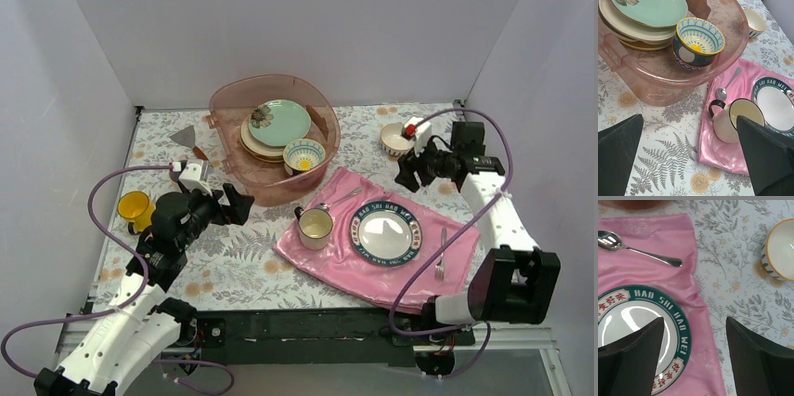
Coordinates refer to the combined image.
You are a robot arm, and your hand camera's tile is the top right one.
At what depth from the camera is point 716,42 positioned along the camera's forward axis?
40.5cm

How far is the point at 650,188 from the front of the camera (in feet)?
0.98

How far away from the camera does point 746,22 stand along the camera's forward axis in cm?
36.1

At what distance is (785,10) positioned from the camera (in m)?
0.75

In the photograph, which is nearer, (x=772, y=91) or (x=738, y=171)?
(x=738, y=171)

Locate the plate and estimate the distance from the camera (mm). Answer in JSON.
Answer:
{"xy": [651, 9], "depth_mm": 399}

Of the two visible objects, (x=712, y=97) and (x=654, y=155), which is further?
(x=712, y=97)

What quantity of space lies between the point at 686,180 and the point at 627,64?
0.25 meters

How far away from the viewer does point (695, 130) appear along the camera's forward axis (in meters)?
0.38

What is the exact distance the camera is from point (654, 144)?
33.3 centimetres

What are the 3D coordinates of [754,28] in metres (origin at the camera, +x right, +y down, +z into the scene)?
(0.226, -0.267, 0.620)

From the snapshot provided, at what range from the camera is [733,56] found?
29.9 cm

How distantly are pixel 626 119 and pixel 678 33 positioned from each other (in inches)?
10.88

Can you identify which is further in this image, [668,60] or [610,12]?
[668,60]

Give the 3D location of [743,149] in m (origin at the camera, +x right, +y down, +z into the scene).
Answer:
(0.039, 0.042, 0.132)

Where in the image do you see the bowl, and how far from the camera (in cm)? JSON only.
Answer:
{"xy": [698, 41], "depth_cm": 42.6}

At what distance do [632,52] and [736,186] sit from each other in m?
0.41

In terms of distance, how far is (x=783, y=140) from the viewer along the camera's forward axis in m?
0.09

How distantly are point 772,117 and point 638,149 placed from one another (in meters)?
0.38

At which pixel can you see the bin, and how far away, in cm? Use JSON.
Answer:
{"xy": [661, 79], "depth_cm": 22.4}
